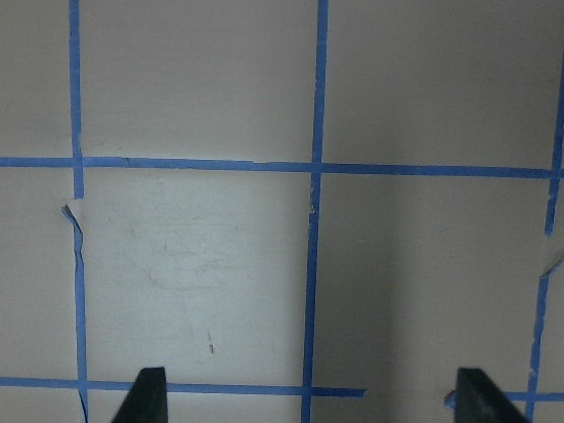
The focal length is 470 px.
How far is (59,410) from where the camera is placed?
51.4 centimetres

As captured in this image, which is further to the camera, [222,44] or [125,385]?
[125,385]

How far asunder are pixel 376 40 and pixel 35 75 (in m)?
0.34

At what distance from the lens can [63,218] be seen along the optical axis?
48.6 centimetres

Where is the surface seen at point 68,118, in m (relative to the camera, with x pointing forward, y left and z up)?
(0.473, 0.215, 0.094)

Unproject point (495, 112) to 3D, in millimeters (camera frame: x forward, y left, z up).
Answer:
(477, -213, 99)

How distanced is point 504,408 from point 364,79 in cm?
39.6

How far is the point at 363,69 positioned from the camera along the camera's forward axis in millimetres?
470

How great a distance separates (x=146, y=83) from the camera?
1.537ft

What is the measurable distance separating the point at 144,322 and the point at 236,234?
0.14 meters

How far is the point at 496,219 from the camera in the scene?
49.2 centimetres

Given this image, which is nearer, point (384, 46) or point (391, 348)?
point (384, 46)

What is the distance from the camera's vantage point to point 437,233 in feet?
1.62

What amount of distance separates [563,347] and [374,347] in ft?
0.66

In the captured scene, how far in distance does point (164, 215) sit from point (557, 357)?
443mm

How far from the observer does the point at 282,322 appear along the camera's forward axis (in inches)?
19.83

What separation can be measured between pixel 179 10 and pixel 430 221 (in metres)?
0.33

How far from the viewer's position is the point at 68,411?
1.687 ft

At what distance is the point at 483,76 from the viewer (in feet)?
1.55

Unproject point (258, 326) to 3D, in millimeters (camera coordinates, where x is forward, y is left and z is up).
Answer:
(504, 25, -122)
